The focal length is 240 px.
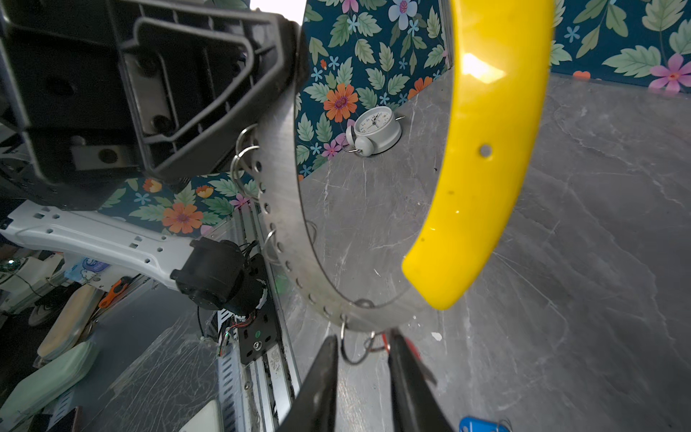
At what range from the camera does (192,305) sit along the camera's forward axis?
510mm

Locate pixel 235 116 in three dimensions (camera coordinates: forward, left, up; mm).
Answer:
(85, 44, 30)

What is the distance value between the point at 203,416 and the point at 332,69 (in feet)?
2.265

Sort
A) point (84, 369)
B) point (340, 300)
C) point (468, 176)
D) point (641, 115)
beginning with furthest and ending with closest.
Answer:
point (84, 369), point (641, 115), point (340, 300), point (468, 176)

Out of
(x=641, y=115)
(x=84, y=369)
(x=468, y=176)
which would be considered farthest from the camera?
(x=84, y=369)

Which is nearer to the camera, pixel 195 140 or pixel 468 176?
pixel 468 176

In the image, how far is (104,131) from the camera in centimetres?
9.8

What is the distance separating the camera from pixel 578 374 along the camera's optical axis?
0.243 m

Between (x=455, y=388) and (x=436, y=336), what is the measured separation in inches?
2.14

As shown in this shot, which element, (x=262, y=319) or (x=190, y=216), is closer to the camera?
(x=262, y=319)

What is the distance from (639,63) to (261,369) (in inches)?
31.31

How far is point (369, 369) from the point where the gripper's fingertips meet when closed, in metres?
0.265

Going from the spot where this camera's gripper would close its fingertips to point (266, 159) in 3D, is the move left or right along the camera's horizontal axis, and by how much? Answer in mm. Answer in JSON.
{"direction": "left", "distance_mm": 36}

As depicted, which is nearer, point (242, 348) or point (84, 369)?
point (242, 348)

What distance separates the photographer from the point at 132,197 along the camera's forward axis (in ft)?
1.834

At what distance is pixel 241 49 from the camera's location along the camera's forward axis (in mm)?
81

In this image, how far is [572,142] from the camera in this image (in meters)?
0.405

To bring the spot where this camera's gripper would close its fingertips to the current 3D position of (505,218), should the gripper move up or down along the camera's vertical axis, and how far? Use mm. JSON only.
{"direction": "up", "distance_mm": 48}

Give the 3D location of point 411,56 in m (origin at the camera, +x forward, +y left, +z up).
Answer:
(0.712, -0.143, 0.417)

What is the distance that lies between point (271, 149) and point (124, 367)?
66.1 centimetres

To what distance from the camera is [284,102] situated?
8.2cm

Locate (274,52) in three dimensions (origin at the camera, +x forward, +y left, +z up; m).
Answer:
(0.075, 0.027, 0.045)

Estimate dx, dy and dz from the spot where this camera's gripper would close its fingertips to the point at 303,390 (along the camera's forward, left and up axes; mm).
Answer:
(-29, 15, 4)

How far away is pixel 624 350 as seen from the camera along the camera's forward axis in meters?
0.241

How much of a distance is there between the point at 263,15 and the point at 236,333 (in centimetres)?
47.2

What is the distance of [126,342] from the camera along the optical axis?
520 mm

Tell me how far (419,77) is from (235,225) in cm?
67.7
